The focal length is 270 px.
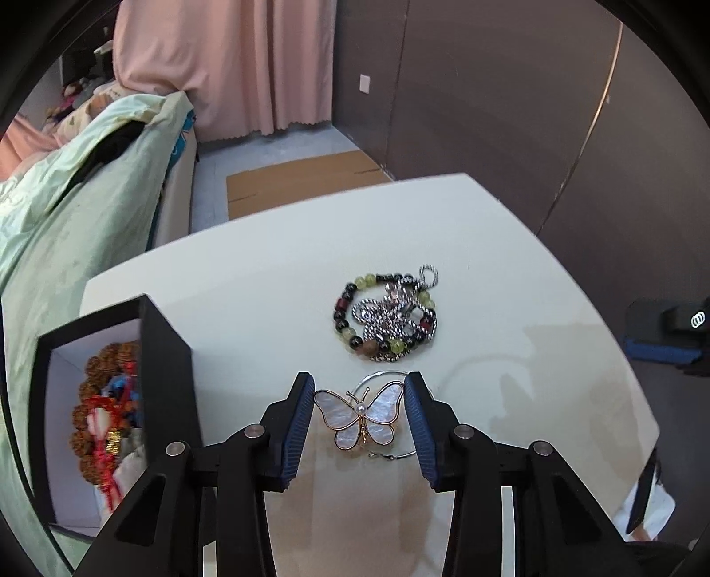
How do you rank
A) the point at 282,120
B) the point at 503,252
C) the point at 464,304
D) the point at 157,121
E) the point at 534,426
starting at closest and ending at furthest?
1. the point at 534,426
2. the point at 464,304
3. the point at 503,252
4. the point at 157,121
5. the point at 282,120

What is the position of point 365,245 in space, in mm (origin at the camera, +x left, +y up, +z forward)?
(-7, 48, 207)

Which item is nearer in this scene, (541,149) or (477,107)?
(541,149)

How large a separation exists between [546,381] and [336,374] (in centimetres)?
14.1

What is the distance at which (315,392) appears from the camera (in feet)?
0.46

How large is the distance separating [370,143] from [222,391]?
1286 mm

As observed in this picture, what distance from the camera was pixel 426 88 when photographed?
2.137 ft

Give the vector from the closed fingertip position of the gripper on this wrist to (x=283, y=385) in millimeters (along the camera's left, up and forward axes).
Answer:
(41, -8, 14)

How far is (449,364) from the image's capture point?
0.16 metres

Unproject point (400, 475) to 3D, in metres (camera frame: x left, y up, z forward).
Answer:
(-0.022, -0.085, 0.120)

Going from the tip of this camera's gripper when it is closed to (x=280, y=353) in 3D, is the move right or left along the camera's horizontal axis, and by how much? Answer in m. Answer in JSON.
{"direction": "left", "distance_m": 0.045}

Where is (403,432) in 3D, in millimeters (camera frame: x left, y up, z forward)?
(-24, -65, 133)

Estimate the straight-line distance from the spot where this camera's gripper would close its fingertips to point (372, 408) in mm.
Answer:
20

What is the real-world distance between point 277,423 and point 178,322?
0.414 feet

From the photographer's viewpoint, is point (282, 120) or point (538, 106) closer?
point (538, 106)

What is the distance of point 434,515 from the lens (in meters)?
0.11

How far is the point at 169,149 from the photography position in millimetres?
562

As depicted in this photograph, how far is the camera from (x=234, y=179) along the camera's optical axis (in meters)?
1.05

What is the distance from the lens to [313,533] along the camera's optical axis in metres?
0.10

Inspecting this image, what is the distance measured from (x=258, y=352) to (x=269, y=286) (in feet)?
0.16

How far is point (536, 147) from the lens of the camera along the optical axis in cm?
43.6

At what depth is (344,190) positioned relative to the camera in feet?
3.27

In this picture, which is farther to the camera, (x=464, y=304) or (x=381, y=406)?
(x=464, y=304)

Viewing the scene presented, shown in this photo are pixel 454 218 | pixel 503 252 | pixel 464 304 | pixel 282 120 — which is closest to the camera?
pixel 464 304

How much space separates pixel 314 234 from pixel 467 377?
0.506 ft

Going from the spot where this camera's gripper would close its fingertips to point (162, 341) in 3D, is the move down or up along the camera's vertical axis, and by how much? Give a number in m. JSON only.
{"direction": "up", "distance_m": 0.018}

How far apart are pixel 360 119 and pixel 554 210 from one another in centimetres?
103.1
